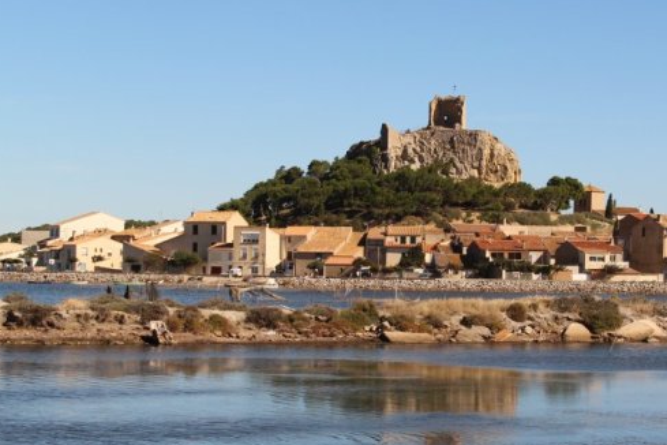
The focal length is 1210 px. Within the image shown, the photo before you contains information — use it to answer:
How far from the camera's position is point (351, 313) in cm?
3648

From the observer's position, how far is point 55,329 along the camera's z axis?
32.5 m

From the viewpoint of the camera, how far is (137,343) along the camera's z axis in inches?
1252

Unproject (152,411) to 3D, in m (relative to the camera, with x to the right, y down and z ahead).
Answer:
(-2.89, 3.02, 19.41)

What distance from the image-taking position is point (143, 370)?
25696mm

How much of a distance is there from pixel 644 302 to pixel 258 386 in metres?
24.2

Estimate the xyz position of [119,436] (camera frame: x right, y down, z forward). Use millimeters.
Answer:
(-2959, 2960, 16867)

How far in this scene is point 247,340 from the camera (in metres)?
33.8

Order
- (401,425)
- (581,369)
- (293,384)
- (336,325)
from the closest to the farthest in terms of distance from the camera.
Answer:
(401,425), (293,384), (581,369), (336,325)

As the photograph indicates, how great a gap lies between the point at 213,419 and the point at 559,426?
5.33 m

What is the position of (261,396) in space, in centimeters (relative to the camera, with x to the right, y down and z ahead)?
(-129, 311, 2161)

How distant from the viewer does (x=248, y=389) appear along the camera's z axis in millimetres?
22666

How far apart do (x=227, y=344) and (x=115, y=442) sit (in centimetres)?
1659

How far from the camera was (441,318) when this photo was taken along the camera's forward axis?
118ft

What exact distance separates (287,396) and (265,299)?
134 ft

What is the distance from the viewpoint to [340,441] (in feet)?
54.4

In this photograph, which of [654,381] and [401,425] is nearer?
[401,425]

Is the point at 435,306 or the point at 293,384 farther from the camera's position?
the point at 435,306

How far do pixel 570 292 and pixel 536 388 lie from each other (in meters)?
53.5

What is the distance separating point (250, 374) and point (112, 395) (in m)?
4.52

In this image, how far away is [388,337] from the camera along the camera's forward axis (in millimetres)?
34089

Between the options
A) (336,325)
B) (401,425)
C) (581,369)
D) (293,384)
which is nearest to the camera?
(401,425)
